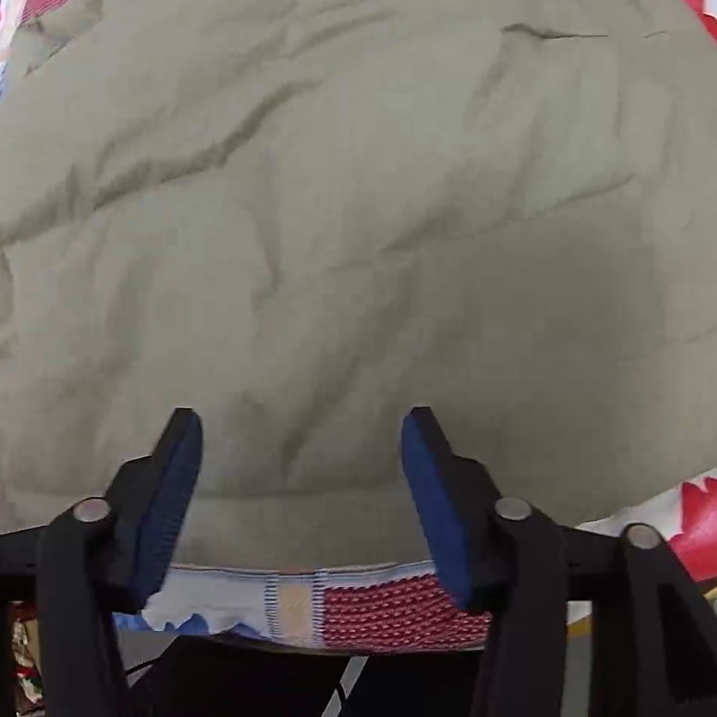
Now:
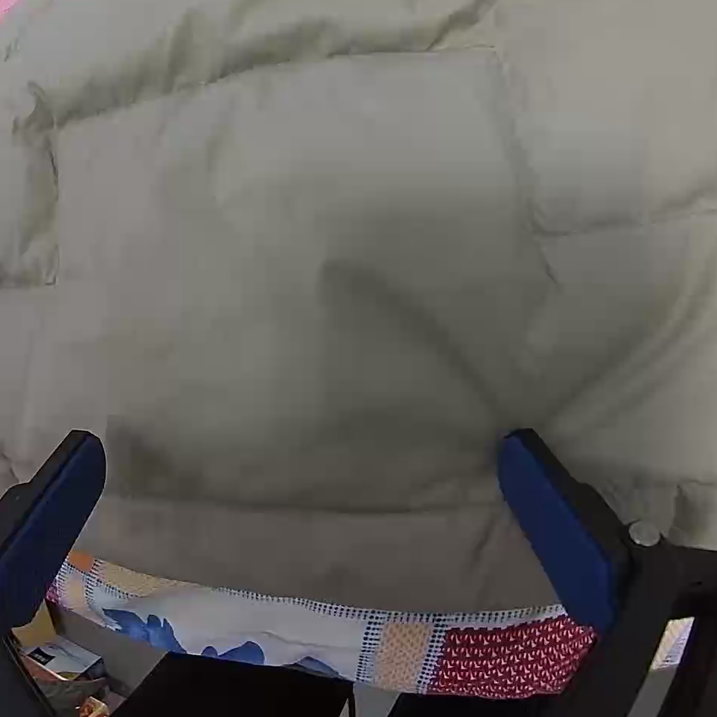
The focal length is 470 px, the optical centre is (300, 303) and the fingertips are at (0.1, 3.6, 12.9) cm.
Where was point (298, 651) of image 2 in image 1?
[224, 617]
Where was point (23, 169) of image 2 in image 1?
out of view
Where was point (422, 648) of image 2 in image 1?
[309, 605]
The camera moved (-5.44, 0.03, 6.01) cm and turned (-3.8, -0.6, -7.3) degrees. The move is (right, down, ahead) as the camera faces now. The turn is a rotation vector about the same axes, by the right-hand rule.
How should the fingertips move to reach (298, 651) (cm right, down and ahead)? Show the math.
Same point in image 1: (224, 617)
Lens distortion: too large to triangulate
Depth ≈ 15.5 cm
Right of the camera ≈ -0.1 cm
Down from the camera ≈ 14.4 cm
Offset = (right, down, depth) - fingertips = (-0.1, 14.4, 15.5) - (0.1, 3.6, 12.9) = (-0.2, 10.8, 2.6) cm
Would closing now pinch that exact spot? no
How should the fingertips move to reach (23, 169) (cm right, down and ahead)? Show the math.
Same point in image 1: out of view, so can't triangulate
Depth ≈ 14.2 cm
Right of the camera ≈ -9.9 cm
Down from the camera ≈ -4.8 cm
Offset = (right, down, depth) - fingertips = (-9.9, -4.8, 14.2) - (0.1, 3.6, 12.9) = (-10.0, -8.4, 1.3) cm
Would closing now pinch that exact spot? no
